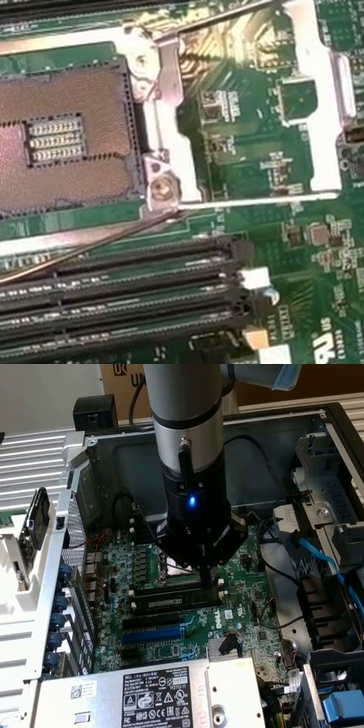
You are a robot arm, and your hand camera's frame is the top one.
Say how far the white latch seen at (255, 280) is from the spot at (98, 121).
79 millimetres
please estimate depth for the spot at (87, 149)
The camera is 197 millimetres from the spot at (87, 149).
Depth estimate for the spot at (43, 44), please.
Estimated at 195 millimetres.
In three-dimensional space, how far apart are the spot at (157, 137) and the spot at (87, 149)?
Estimated: 26 millimetres.
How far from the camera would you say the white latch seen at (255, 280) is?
Looks like 190 millimetres.
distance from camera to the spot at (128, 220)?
It's about 200 millimetres away.
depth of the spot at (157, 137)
It's 195 millimetres away.
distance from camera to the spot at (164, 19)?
Maybe 199 millimetres.
